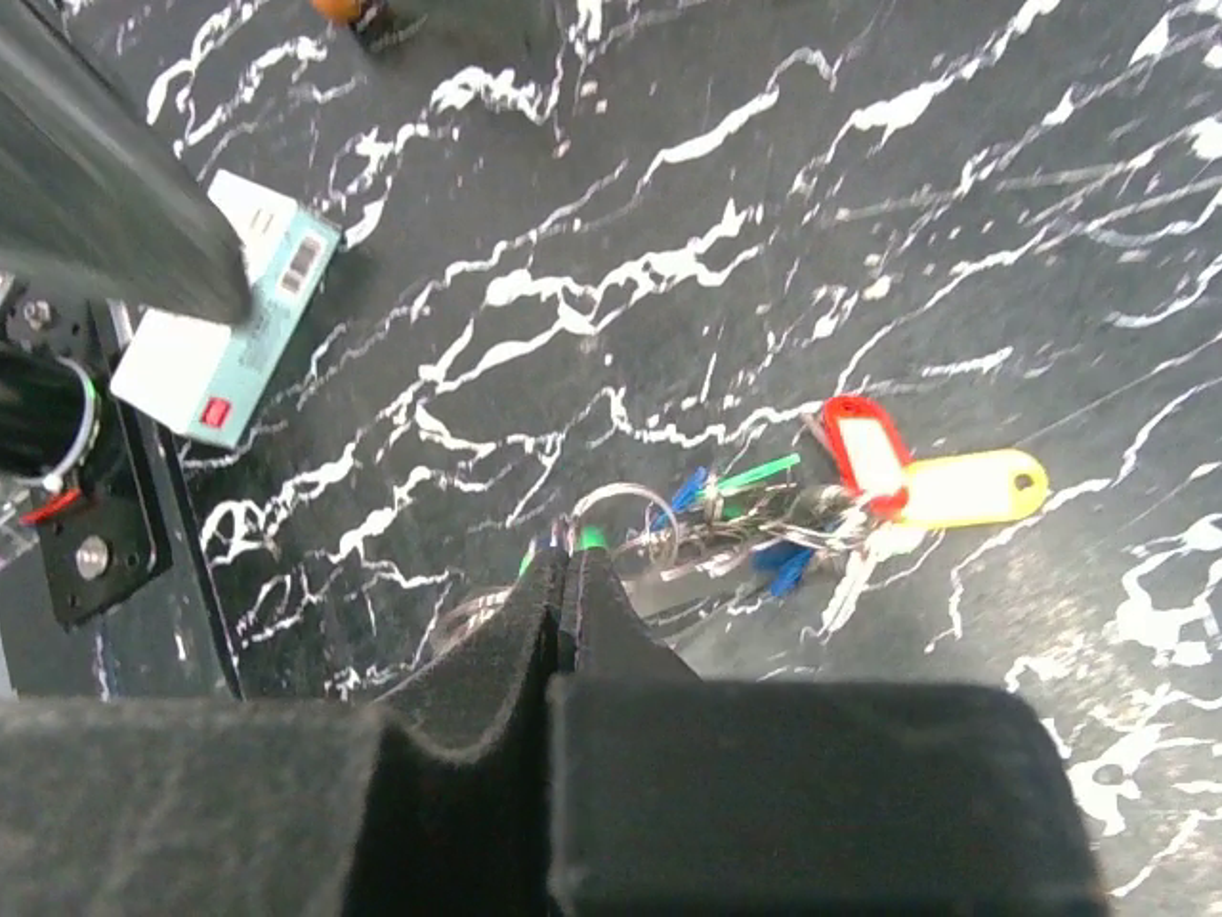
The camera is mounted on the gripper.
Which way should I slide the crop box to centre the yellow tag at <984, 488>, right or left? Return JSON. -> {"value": "right"}
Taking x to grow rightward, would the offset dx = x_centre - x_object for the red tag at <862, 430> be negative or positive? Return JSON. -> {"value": "negative"}
